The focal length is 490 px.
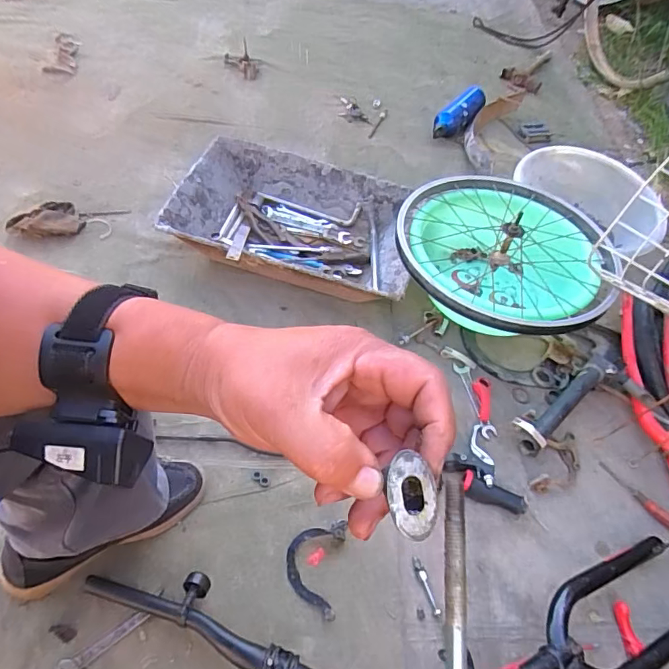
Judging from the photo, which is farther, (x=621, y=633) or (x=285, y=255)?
(x=285, y=255)

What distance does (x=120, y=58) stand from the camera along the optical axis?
1.363 metres

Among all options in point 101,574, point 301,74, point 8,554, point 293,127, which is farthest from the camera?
point 301,74

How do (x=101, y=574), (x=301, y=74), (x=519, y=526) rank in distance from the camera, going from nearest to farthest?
(x=101, y=574) < (x=519, y=526) < (x=301, y=74)

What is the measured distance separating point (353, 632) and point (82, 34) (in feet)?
5.332

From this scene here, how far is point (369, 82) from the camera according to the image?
134.5cm

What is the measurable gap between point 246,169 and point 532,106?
0.849 m

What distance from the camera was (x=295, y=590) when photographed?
68.4cm

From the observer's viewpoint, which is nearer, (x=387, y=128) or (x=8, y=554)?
(x=8, y=554)

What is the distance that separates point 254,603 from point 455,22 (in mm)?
1733

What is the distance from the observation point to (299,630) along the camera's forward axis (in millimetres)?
658

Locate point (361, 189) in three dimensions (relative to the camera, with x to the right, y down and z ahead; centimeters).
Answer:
(5.7, -31.1, 105.3)

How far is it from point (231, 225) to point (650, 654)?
0.994 meters

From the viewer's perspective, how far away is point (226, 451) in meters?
0.788

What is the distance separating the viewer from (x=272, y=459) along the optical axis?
2.595ft

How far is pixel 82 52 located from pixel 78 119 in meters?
0.279

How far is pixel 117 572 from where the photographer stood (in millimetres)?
665

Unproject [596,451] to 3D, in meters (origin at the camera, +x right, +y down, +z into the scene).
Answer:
(0.450, 0.201, 0.845)

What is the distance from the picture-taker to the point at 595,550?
0.753 meters

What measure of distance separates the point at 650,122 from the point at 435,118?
1.987ft

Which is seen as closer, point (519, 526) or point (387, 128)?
point (519, 526)

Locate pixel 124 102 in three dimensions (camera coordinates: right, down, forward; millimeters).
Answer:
(-559, -619, 1310)

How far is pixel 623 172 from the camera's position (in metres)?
1.118
